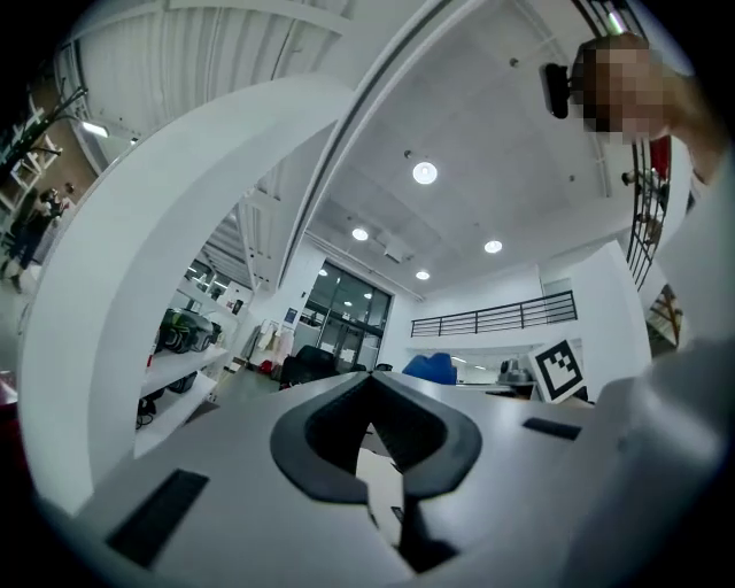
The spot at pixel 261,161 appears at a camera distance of 42.9cm.
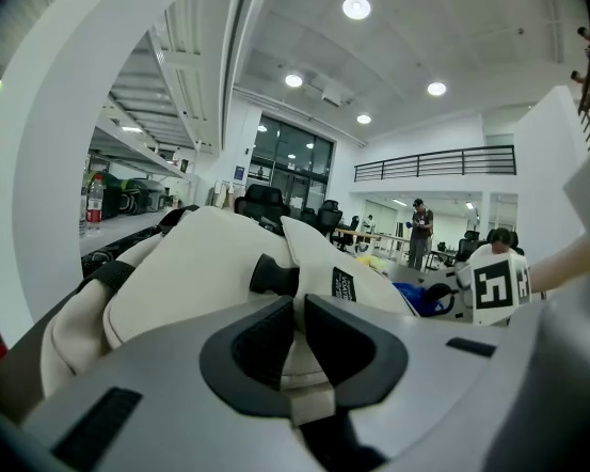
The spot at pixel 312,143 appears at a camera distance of 598.5cm.
